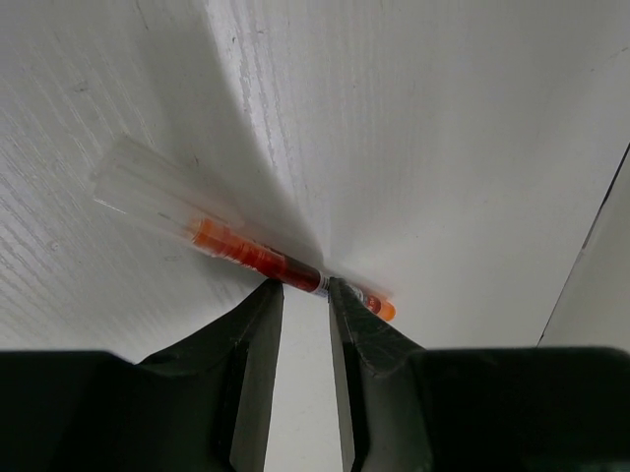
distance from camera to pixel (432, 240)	17.5 cm.
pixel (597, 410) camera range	3.1 cm.
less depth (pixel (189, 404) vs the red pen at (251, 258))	Pixel (189, 404).
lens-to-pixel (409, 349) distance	7.8 cm.
